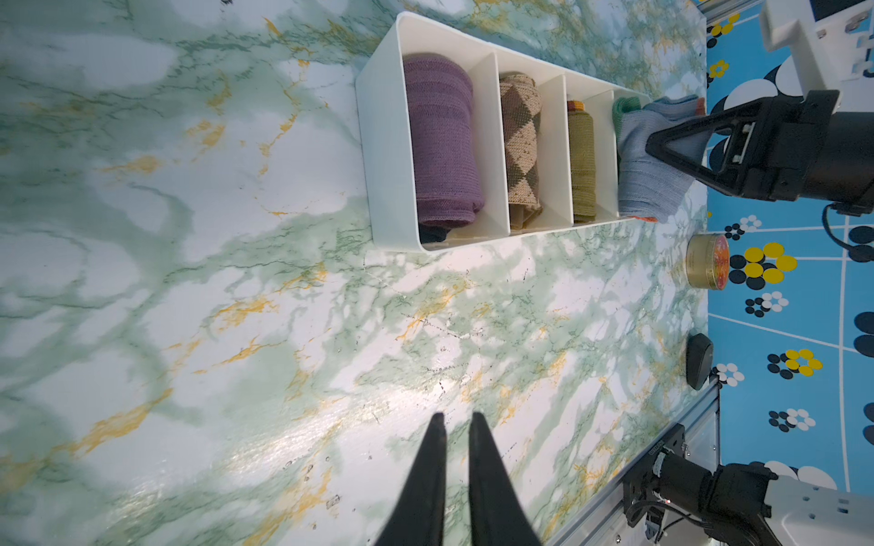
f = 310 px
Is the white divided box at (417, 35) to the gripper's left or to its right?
Left.
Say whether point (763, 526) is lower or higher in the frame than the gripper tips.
Lower.
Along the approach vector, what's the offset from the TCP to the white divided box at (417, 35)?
145 mm.
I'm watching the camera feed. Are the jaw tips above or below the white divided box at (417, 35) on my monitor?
Below.
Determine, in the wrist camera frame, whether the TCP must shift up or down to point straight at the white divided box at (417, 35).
Up.
